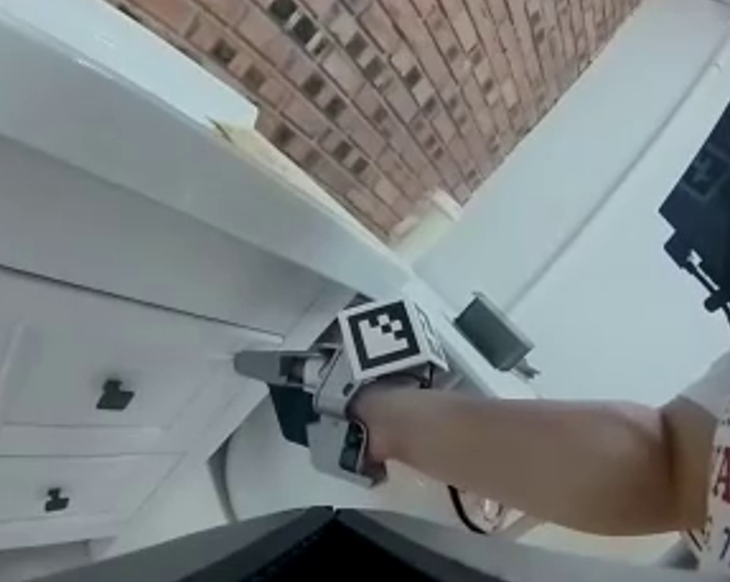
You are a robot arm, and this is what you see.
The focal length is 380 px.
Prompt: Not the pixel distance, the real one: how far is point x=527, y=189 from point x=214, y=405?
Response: 55.6 in

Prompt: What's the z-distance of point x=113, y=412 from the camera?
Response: 12.9 in

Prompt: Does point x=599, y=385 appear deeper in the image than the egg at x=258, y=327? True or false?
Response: I can't see the egg here.

